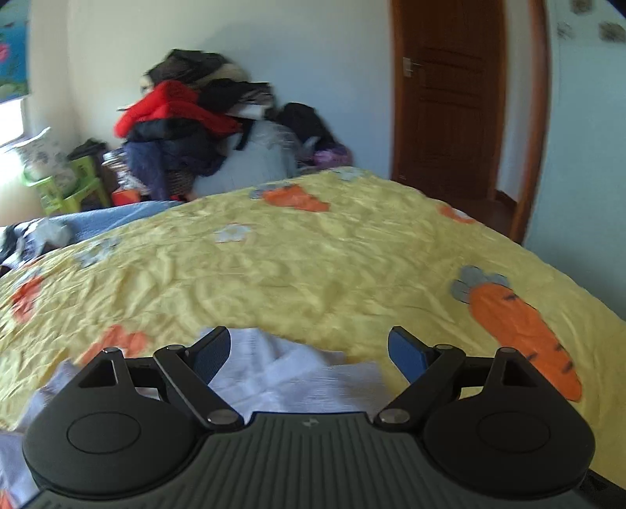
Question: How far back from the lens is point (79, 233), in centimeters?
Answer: Approx. 58.5 cm

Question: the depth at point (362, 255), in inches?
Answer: Approx. 15.8 in

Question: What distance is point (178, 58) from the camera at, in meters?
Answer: Approx. 1.184 m

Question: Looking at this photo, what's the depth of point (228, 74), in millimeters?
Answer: Approx. 1448 mm

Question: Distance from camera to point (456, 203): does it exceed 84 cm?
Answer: Yes

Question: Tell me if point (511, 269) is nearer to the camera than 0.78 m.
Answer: Yes

